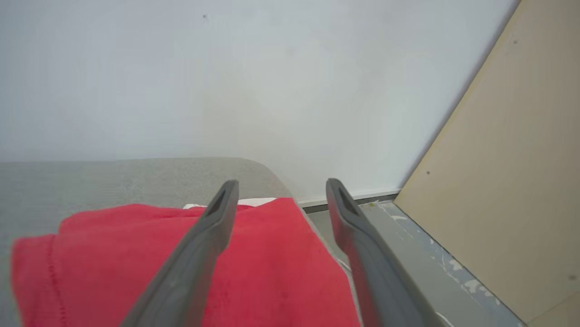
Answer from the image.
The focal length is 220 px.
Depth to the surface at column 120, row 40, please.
13.9 inches

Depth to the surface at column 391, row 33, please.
20.2 inches

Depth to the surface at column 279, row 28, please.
17.1 inches

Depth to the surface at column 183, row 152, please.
19.6 inches

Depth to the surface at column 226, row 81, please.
17.8 inches

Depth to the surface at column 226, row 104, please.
18.8 inches

